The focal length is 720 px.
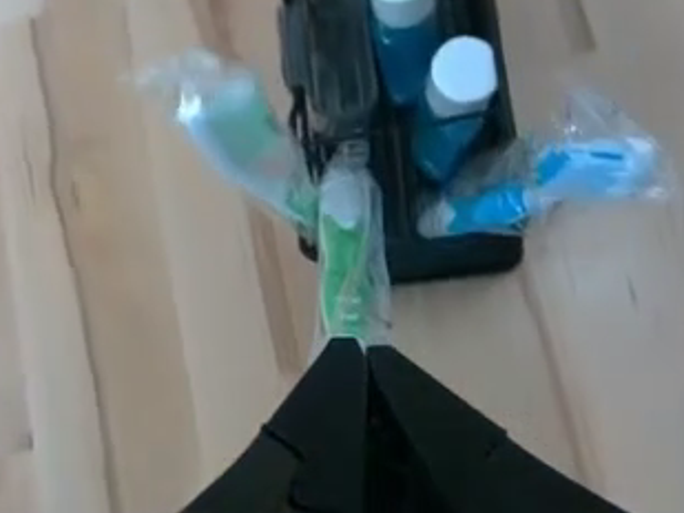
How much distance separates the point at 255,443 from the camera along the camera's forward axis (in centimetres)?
7.2

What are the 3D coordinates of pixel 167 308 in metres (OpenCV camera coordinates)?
(-0.099, 0.029, 0.397)

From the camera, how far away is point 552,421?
1.147 ft

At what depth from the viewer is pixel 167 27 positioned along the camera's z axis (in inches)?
16.52

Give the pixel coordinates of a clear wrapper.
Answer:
(344, 264)

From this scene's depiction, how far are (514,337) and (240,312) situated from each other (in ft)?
0.470

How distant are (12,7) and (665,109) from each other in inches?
15.46

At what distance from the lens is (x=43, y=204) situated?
42.2 cm

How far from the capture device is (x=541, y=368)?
0.355m

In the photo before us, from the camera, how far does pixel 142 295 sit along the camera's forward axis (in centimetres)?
40.1

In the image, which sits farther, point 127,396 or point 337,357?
point 127,396

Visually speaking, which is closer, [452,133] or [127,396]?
[452,133]

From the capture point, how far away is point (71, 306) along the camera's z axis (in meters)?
0.408

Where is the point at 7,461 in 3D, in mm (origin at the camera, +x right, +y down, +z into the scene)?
(-191, 117, 396)

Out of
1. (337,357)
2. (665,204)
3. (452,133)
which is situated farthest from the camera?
(665,204)

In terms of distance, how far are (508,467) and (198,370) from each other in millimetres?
335

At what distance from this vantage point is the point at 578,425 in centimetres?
34.7

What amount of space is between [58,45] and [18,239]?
125mm
